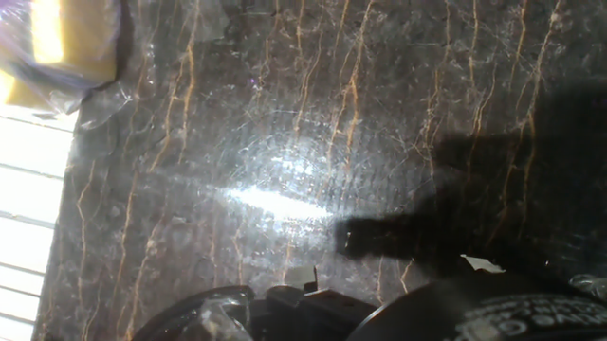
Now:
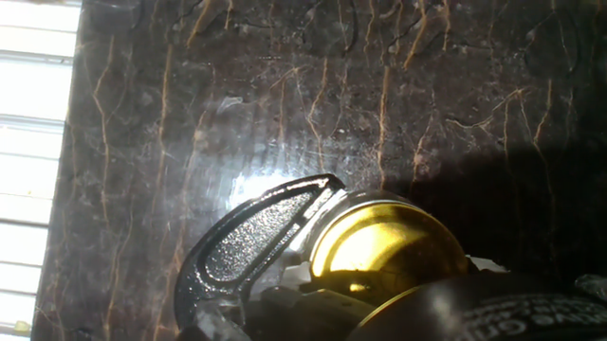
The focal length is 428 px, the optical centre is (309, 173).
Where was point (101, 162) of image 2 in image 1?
[80, 256]
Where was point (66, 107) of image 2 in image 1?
[58, 210]
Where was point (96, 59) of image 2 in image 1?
[81, 177]
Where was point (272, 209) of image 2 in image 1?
hidden
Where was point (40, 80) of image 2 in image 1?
[40, 189]
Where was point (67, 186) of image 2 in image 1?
[55, 270]
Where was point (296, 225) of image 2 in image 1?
hidden
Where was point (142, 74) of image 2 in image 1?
[114, 192]
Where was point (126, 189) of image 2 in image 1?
[96, 278]
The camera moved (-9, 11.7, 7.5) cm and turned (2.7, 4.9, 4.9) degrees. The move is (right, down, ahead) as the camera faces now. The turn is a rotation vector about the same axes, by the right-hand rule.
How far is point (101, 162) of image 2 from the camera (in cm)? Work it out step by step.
Match in image 1: (80, 256)
Lens distortion: small
With the camera's turn undone = (80, 256) rotated by (-2.7, -4.9, -4.9) degrees = (37, 304)
Disparity in y = 304 - 162 = 142 px
Pixels from centre = 304 - 173 = 131 px
Depth = (focal length · move down - pixels from centre · move ahead) / disparity = (428 · 11.7 - 131 · 7.5) / 142 = (5007.6 - 982.5) / 142 = 4025.1 / 142 = 28.3 cm
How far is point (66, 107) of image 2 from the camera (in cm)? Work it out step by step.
Match in image 1: (58, 210)
Lens distortion: small
With the camera's turn undone = (58, 210) rotated by (-2.7, -4.9, -4.9) degrees = (10, 257)
Disparity in y = 257 - 107 = 150 px
Pixels from centre = 257 - 173 = 84 px
Depth = (focal length · move down - pixels from centre · move ahead) / disparity = (428 · 11.7 - 84 · 7.5) / 150 = (5007.6 - 630) / 150 = 4377.6 / 150 = 29.2 cm
